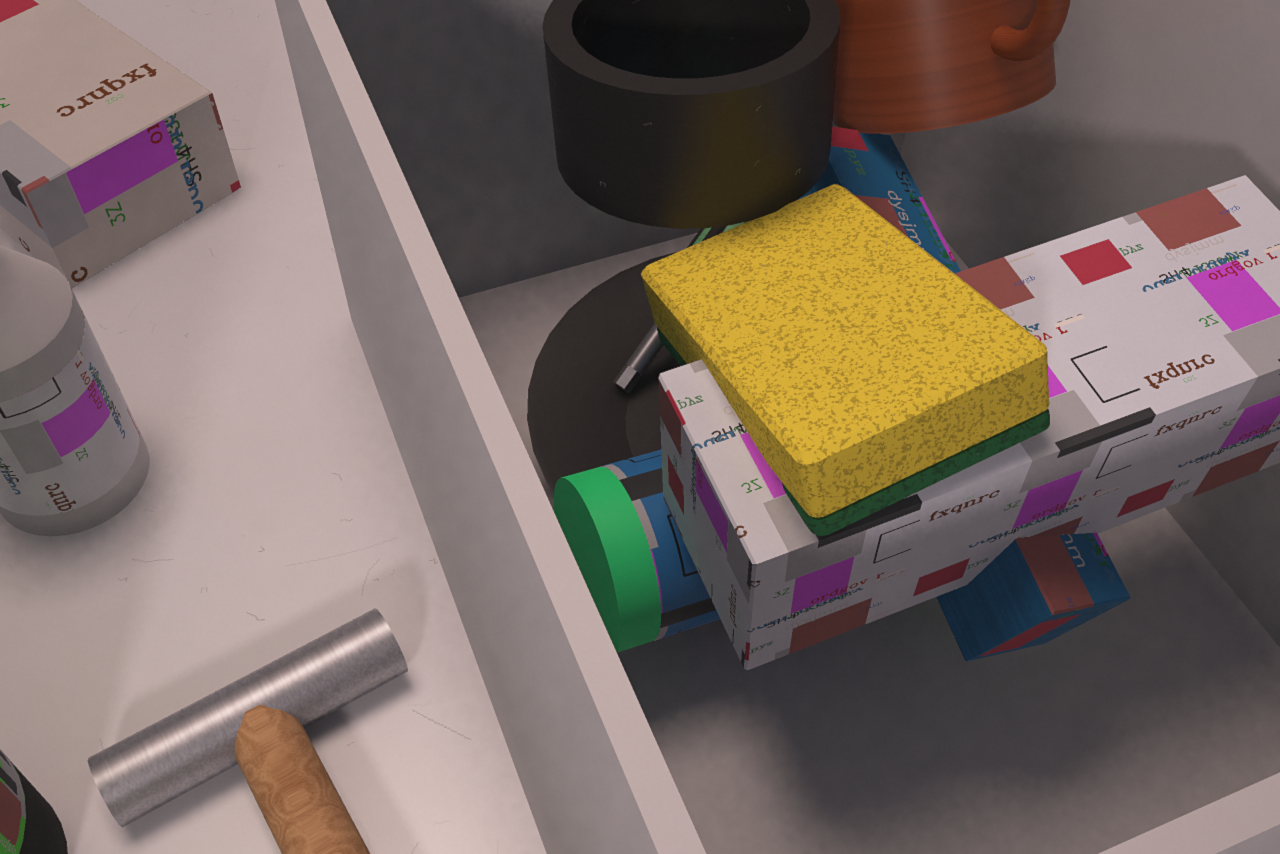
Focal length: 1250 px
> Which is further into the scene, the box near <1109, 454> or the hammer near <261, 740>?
hammer
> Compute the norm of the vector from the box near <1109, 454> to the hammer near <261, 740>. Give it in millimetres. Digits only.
295
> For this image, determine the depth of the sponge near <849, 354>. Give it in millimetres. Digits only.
339
